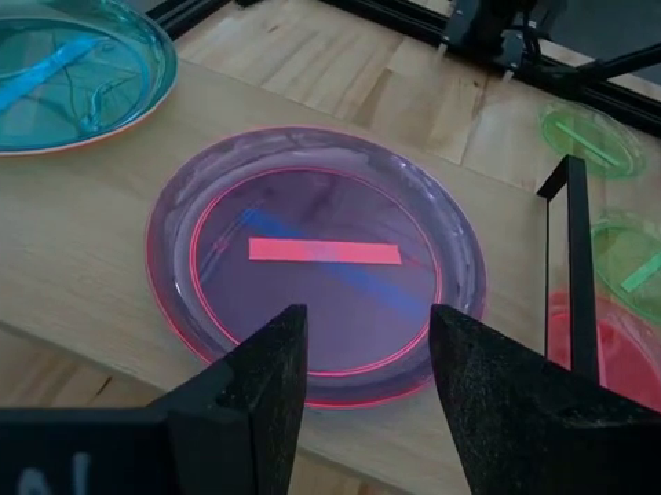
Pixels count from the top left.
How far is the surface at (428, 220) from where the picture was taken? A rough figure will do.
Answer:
Approximately 241 millimeters
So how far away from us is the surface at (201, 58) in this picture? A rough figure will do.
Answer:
Approximately 547 millimeters
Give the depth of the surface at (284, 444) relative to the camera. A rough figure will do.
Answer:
Approximately 79 millimeters
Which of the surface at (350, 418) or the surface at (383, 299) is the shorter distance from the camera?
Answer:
The surface at (350, 418)
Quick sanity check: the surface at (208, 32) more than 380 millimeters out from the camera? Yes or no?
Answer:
Yes
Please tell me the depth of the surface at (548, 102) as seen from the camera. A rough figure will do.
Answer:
Approximately 665 millimeters
